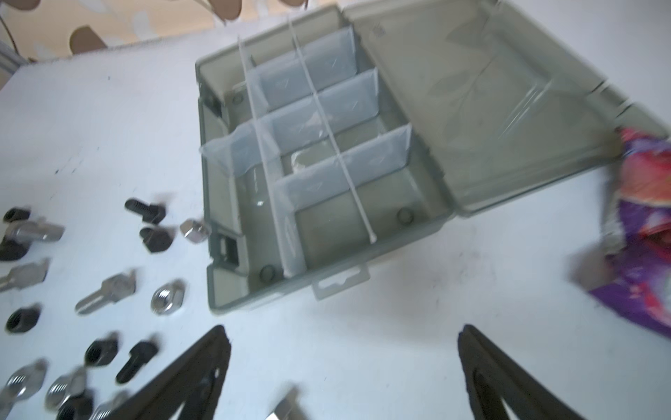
### I'm trying to figure out where the bolt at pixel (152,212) is compared to the tips of the gripper fingers. Can you give me x, y, z in cm? The axes follow the camera: x right, y down, z forward.
(-21.5, -4.2, 17.0)

### where is the silver nut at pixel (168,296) relative to the camera? answer as x, y, z in cm, using x right, y down, z forward.
(-17.3, 8.5, 23.1)

